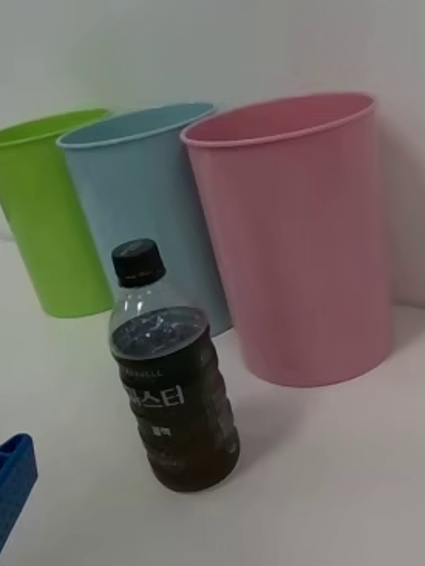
**Question:** the depth at the bottle at (173, 395) in mm? Roughly is fine. Format: JSON
**Answer:** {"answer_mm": 403}

**Question:** the depth at the pink bin at (297, 238) in mm? Roughly is fine. Format: JSON
**Answer:** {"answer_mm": 470}

**Question:** the depth at the surface at (10, 181) in mm? Roughly is fine. Format: JSON
**Answer:** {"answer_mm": 698}

**Question:** the depth at the surface at (45, 20) in mm? Roughly is fine. Format: JSON
**Answer:** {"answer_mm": 774}

**Question:** the depth at the surface at (113, 183) in mm? Roughly is fine. Format: JSON
**Answer:** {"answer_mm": 574}

**Question:** the depth at the surface at (271, 376) in mm? Roughly is fine. Format: JSON
**Answer:** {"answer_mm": 543}

**Question:** If I'm looking through this camera, how far away is the surface at (405, 501) in mm? Roughly is fine. Format: JSON
**Answer:** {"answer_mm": 391}

